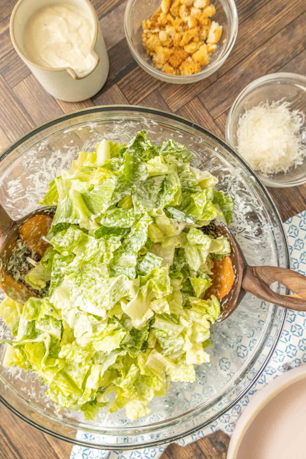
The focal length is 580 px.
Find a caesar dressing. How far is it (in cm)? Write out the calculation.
Position in the image: (61, 38)
Endpoints: (29, 19), (96, 61)
Size in the image = √((96 − 29)² + (61 − 19)²) = 79 px
Real size ≈ 7.5 cm
Depth = focal length × real size ÷ size in the image = 580 × 7.5 ÷ 79 = 55.1 cm
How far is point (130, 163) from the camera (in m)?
0.493
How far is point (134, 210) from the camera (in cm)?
50.0
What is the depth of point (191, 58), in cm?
58.7
